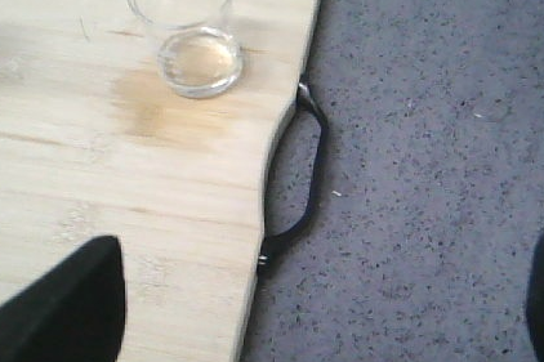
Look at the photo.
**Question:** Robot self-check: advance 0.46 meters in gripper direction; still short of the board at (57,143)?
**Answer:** no

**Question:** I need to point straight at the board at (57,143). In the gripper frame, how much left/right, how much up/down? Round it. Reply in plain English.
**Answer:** The sideways and vertical offset from the gripper's axis to the board at (57,143) is 0.14 meters to the left and 0.06 meters down.

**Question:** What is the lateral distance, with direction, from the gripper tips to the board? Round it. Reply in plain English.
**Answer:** The lateral shift required before the jaws line up with the board is 0.14 meters to the left.

